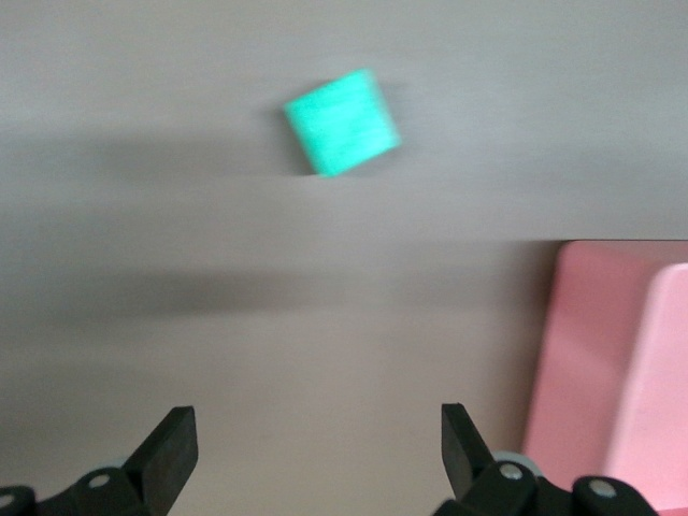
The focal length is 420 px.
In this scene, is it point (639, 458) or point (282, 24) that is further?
point (639, 458)

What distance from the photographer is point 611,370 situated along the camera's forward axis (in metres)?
0.283

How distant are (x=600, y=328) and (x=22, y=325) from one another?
1.348 feet

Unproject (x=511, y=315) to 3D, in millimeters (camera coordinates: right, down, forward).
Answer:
(141, 48, 355)

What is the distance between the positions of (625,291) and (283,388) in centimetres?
25.9

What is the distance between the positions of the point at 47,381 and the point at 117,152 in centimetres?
18.1

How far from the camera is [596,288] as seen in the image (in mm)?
295

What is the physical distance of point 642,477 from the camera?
0.438 meters

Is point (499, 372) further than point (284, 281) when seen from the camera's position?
Yes

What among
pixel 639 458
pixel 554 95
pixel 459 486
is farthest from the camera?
pixel 639 458

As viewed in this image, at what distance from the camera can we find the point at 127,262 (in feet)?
0.963

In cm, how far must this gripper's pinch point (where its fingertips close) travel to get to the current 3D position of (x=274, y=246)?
16.5

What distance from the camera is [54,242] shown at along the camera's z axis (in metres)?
0.282

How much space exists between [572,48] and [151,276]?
34.9cm

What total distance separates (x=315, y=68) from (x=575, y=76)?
0.637 ft

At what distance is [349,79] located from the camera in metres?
0.230

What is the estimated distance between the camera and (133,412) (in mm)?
326

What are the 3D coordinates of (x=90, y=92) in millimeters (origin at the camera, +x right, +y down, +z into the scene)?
(-162, -106, 261)

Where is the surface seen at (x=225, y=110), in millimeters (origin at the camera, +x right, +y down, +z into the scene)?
(-81, -100, 276)

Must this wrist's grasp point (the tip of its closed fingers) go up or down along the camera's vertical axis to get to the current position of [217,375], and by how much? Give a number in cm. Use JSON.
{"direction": "down", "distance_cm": 3.2}

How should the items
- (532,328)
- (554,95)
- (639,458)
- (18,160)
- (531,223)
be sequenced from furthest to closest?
1. (639,458)
2. (532,328)
3. (531,223)
4. (554,95)
5. (18,160)

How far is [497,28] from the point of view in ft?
0.949

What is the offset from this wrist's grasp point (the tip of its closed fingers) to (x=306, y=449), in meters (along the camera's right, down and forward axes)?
(-0.024, 0.106, 0.197)

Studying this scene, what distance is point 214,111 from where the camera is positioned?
0.275m

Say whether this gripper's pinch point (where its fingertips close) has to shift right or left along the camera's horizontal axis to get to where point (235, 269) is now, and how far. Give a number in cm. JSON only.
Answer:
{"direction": "left", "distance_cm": 7.1}

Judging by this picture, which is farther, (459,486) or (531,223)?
(531,223)

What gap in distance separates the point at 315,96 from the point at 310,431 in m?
0.270
